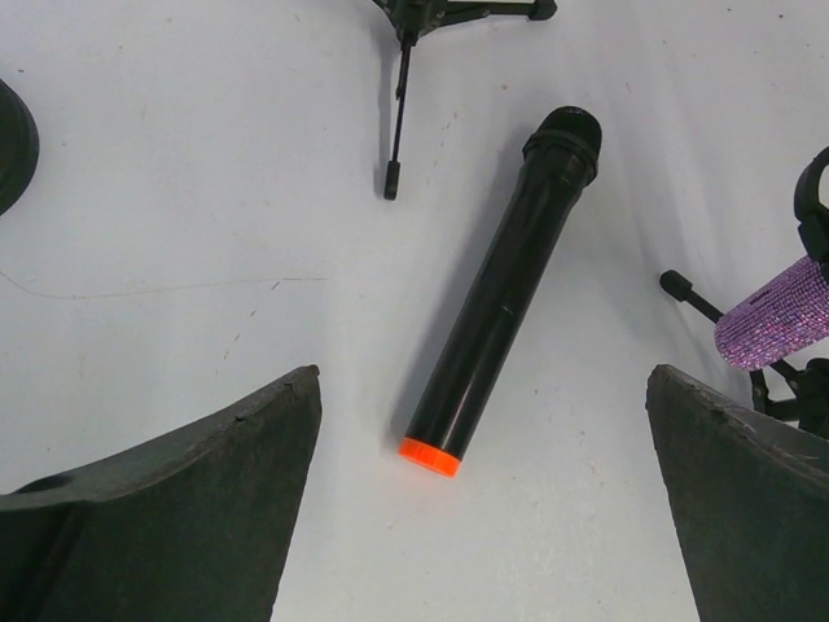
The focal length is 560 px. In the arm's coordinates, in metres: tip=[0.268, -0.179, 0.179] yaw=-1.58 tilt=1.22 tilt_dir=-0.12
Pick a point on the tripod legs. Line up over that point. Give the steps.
Tripod legs: pixel (391, 180)
Going straight down, the gripper lands at: (399, 441)
Error right in the image ≈ -0.012 m
Error up in the image ≈ 0.155 m
Image right, in the arm's axes = (cos(yaw), sin(yaw)) = (cos(-1.58), sin(-1.58)) = (-0.009, -1.000)
Image up, in the arm's axes = (-sin(yaw), cos(yaw)) = (1.000, -0.009)
Move = error right × image right + error up × image up = -0.012 × (-0.009, -1.000) + 0.155 × (1.000, -0.009) = (0.155, 0.011) m
New position = tip + move = (0.268, -0.179) + (0.155, 0.011) = (0.423, -0.168) m
Length of the move = √(0.155² + 0.011²) = 0.155 m
Already lined up (within 0.02 m)? 0.155 ≥ 0.02, so no
